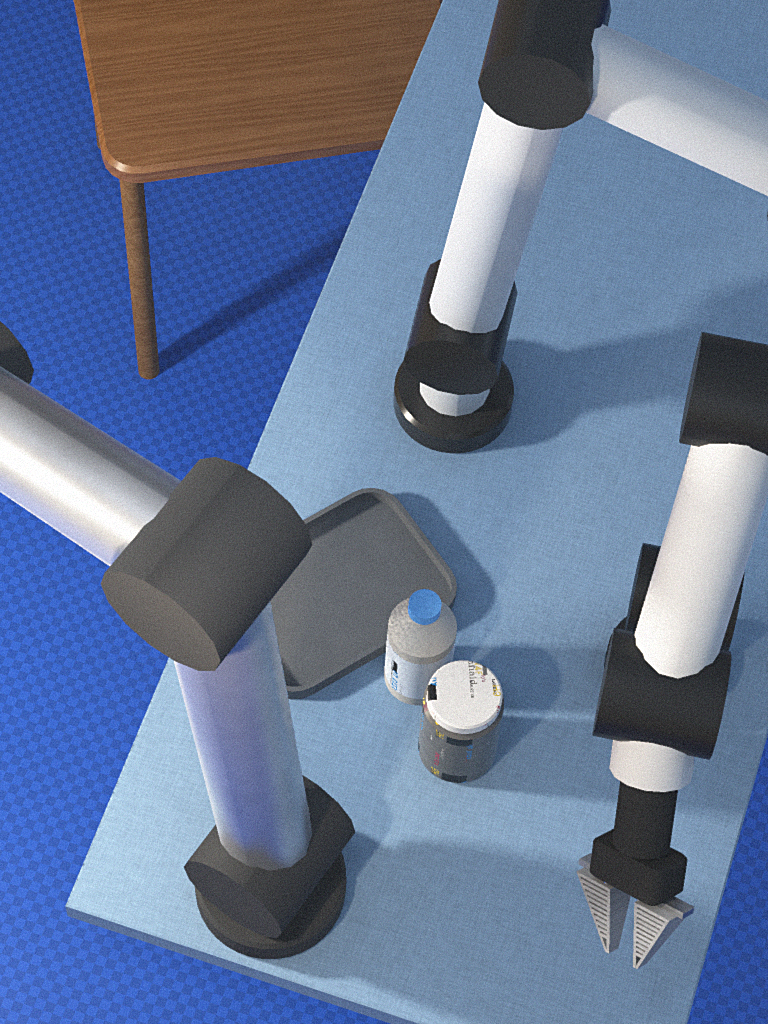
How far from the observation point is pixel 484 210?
2.19 meters

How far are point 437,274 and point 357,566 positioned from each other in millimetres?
305

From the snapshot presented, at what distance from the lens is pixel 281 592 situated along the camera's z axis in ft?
7.98

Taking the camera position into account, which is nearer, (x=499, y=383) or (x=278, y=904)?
(x=278, y=904)

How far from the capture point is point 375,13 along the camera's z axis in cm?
300.6

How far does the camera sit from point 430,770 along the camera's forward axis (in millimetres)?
2338

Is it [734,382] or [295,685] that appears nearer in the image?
[734,382]

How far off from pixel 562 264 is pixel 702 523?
2.596 feet

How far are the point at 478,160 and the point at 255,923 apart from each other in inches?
27.36

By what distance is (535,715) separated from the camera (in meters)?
2.38

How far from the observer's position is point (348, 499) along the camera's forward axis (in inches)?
97.16

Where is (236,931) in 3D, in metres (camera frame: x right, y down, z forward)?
(-0.132, 0.375, 2.229)

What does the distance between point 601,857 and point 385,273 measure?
32.20 inches

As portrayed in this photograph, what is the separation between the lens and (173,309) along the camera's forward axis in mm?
3339

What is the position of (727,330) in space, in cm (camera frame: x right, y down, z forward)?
(35.9, -19.0, 260.3)

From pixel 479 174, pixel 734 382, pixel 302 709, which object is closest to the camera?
pixel 734 382

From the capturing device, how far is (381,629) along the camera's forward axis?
7.927ft
